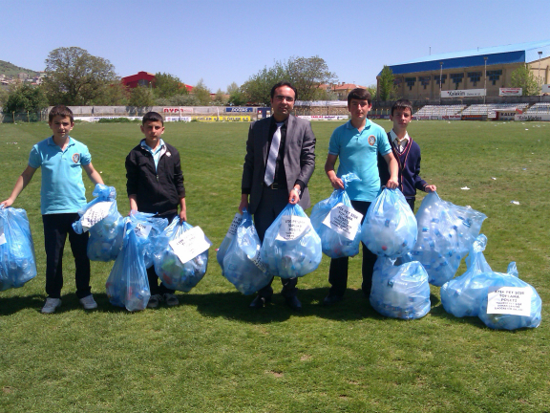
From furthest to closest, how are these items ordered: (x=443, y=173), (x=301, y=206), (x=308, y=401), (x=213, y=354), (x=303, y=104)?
(x=303, y=104)
(x=443, y=173)
(x=301, y=206)
(x=213, y=354)
(x=308, y=401)

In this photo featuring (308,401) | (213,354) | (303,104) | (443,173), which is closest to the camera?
(308,401)

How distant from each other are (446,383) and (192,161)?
41.2ft

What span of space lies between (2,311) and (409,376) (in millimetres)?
3448

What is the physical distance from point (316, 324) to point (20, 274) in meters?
2.46

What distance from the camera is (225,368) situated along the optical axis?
3125 millimetres

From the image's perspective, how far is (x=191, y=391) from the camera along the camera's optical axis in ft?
9.41

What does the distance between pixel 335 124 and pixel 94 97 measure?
1904 inches

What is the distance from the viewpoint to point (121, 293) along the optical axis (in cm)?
407

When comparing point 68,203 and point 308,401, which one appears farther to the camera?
point 68,203

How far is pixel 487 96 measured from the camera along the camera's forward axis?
68.0 m

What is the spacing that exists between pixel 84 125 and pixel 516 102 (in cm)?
4965

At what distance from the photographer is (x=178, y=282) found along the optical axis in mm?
4017

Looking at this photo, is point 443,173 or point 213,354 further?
point 443,173

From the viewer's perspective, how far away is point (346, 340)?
348cm

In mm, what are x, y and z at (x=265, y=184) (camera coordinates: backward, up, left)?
(-3989, 187, 75)

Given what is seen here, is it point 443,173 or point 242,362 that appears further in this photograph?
point 443,173

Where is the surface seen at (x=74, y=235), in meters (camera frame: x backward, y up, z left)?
(-4.17, -0.25, 1.74)

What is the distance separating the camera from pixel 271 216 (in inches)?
159

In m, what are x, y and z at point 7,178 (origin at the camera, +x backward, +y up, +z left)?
(-11.87, 0.69, 6.58)

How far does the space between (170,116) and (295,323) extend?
6152 centimetres

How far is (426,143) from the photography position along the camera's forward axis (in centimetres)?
1861

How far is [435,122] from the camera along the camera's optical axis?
143ft
